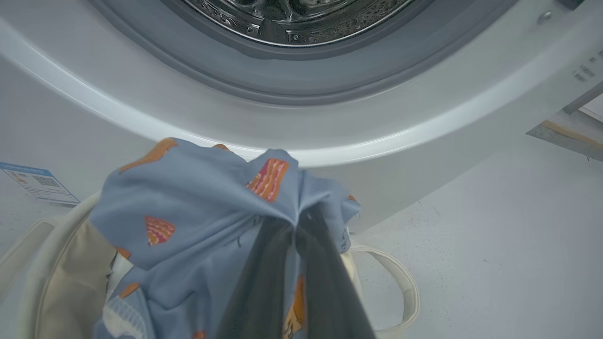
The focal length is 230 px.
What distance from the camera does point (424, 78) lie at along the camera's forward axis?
20.8 cm

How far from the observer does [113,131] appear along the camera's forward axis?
22.6 centimetres

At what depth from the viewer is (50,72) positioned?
179 mm

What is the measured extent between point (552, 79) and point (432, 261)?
1.731ft

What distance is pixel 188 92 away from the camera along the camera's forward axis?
0.215 metres

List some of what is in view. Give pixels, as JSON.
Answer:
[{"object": "clothes", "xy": [198, 202]}]

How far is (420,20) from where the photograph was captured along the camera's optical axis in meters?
0.197

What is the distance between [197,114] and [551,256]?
1.170 m

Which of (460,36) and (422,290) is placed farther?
(422,290)

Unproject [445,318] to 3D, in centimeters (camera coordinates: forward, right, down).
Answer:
(51.2, 33.1, 35.3)

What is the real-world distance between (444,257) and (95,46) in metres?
0.772

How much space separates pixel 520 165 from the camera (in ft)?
3.333

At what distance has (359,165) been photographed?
11.44 inches

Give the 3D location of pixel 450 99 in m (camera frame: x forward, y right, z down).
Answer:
(0.226, 0.149, -0.063)

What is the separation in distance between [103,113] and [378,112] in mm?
265

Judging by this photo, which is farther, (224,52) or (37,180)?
(37,180)

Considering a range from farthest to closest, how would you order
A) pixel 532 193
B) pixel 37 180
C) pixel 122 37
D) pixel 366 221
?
pixel 532 193
pixel 366 221
pixel 37 180
pixel 122 37

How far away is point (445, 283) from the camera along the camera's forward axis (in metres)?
0.563
